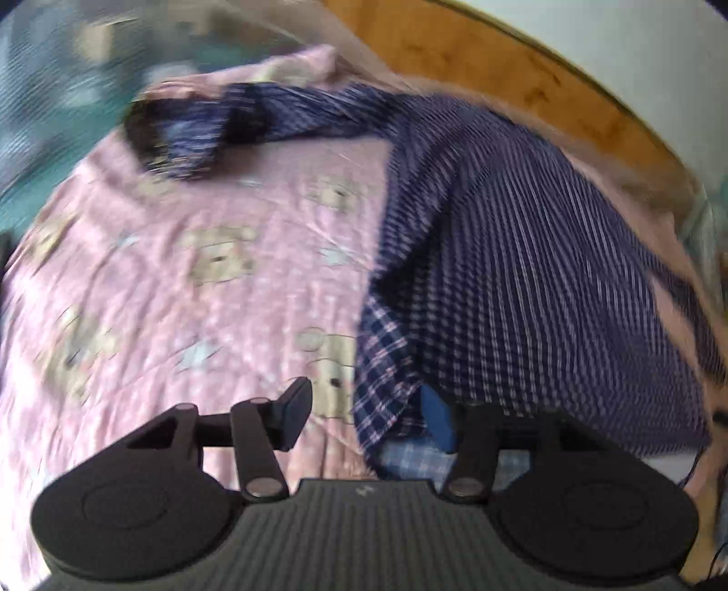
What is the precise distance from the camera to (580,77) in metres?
0.535

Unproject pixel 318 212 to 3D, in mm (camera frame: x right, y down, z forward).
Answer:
(-38, -79, 274)

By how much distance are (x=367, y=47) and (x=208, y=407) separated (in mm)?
705

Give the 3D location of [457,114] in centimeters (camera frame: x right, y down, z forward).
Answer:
(15.7, -32.6, 49.1)

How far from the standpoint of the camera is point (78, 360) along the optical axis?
0.466ft

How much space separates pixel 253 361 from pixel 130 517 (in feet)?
0.478

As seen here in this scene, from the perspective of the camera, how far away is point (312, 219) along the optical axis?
0.877 ft

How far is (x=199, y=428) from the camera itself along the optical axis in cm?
8.4

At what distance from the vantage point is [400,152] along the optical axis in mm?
364

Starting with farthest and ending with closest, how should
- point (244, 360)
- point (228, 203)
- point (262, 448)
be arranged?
point (228, 203) → point (244, 360) → point (262, 448)

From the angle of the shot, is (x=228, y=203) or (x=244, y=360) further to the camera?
(x=228, y=203)

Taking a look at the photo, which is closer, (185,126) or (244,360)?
(244,360)

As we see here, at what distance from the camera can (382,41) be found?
535mm

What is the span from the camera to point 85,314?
0.159 meters

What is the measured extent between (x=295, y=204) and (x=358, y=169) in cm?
9.3

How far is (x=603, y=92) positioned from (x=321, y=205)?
31.83 inches

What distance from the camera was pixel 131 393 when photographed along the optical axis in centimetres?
14.8

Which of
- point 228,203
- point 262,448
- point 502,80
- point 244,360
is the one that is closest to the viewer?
point 262,448

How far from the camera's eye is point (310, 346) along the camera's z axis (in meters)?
0.201

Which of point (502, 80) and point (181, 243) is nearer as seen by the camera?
point (181, 243)

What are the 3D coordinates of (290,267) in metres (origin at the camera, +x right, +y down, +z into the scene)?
(-0.052, -0.027, 0.232)

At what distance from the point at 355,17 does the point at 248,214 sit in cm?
56.1

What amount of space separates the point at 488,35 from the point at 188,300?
0.741 metres
